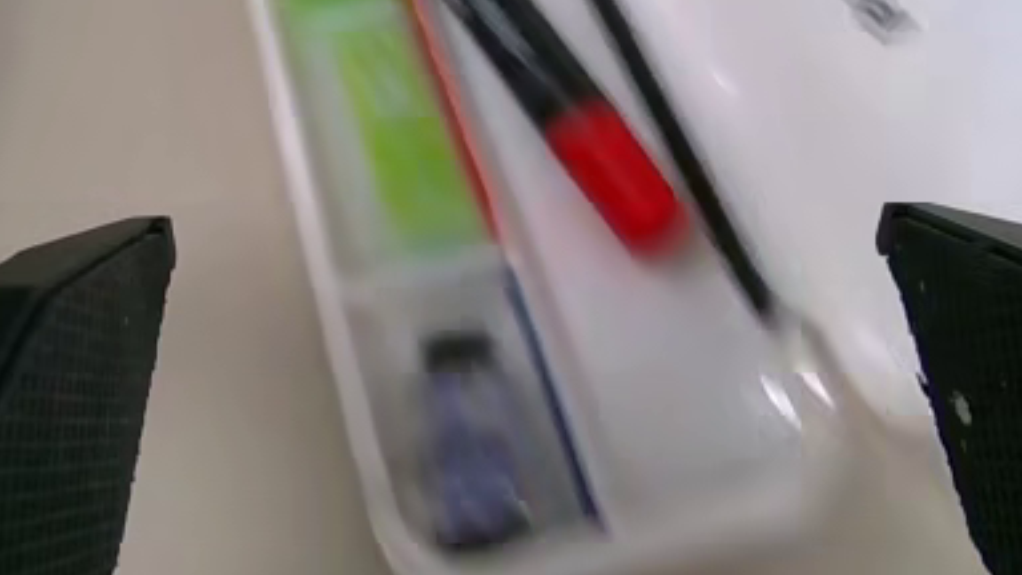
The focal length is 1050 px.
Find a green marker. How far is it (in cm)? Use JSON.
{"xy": [373, 113], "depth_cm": 25.5}
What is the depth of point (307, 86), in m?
0.282
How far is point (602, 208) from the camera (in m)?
0.246
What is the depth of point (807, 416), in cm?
21.9
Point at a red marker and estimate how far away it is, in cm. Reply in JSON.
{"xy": [576, 118], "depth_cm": 25.4}
